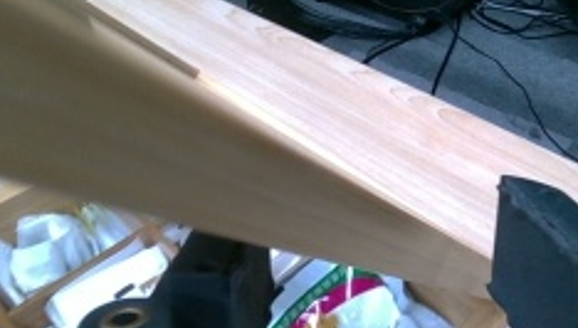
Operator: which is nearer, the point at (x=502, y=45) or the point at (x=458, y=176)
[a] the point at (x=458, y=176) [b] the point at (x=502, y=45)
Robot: a
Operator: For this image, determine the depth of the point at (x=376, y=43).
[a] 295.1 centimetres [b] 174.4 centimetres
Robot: b
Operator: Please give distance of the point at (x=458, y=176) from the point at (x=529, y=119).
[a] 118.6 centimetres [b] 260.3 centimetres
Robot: a
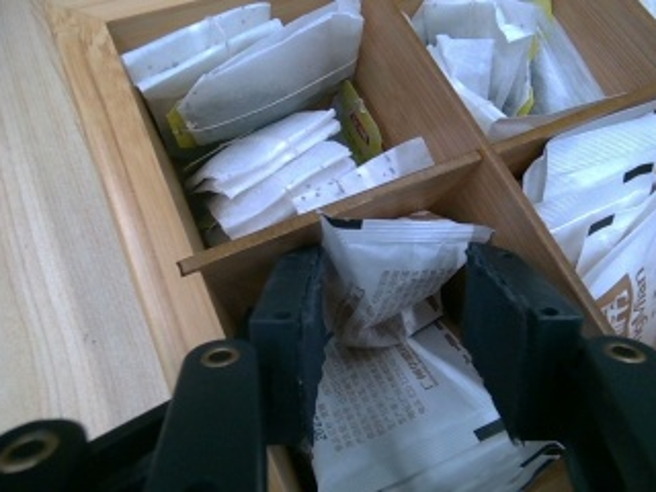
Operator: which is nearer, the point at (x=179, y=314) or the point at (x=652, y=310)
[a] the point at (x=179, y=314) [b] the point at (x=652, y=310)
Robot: a
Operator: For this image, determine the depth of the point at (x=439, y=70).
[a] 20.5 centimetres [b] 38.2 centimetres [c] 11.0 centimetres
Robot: c
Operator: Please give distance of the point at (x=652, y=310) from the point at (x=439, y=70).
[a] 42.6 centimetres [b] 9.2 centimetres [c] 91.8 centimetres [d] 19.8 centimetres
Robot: b
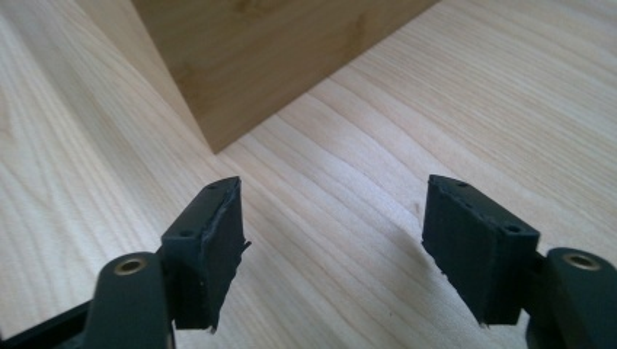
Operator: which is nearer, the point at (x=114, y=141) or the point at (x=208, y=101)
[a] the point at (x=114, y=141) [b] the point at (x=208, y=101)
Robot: b
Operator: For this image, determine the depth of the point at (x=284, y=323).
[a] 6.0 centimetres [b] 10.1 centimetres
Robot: b
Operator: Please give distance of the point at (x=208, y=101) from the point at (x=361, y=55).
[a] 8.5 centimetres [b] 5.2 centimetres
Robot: a
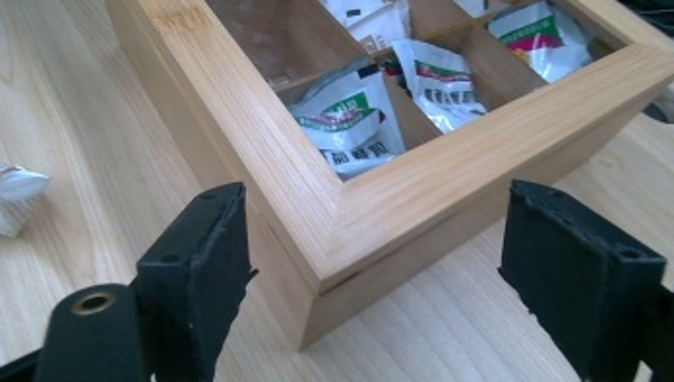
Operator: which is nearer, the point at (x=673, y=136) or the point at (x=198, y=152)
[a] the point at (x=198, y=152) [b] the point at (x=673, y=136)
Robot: a
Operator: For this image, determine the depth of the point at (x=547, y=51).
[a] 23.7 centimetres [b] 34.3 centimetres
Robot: a
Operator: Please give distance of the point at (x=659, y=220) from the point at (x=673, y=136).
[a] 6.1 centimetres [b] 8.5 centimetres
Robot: b
